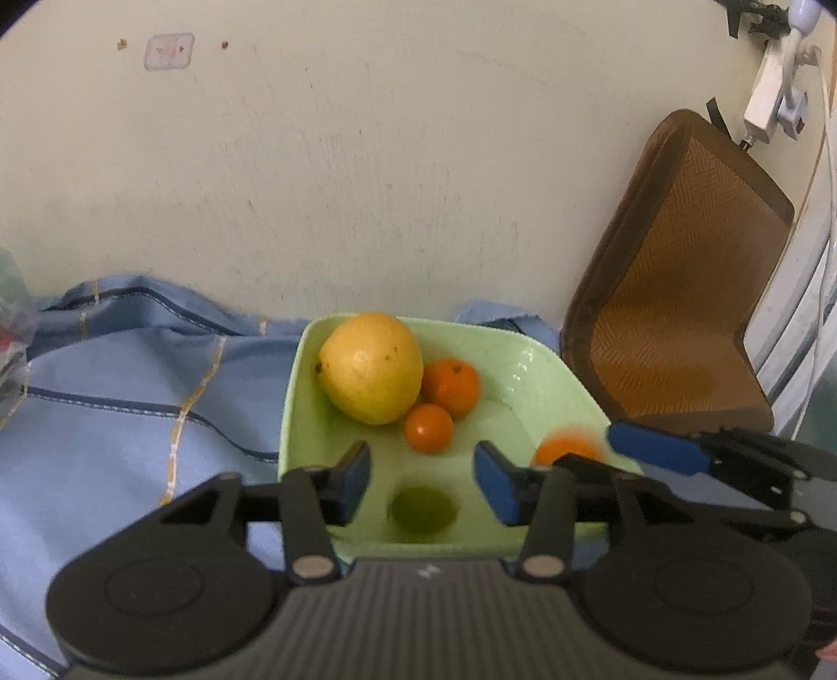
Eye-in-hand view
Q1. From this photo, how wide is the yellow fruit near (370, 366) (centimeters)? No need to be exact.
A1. 6 cm.

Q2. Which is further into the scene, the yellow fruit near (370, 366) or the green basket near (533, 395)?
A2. The green basket.

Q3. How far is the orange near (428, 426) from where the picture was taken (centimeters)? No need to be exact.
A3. 22 cm.

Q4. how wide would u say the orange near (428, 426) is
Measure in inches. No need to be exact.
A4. 1 in.

